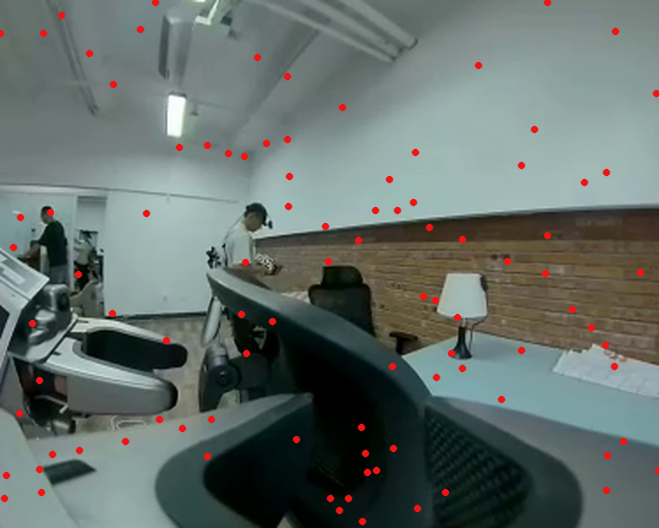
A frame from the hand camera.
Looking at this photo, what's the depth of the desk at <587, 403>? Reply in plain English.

Depth: 0.47 meters.

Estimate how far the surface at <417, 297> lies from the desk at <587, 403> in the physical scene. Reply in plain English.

Estimated: 1.17 meters.

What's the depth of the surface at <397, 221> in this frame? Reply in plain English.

It's roughly 1.63 meters from the lens.

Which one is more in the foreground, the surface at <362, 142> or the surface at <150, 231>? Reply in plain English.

The surface at <362, 142> is nearer the lens.

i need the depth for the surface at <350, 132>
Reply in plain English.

Looks like 2.05 meters.

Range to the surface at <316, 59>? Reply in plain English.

2.10 meters, roughly.

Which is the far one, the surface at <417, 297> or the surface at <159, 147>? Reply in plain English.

My answer is the surface at <159, 147>.

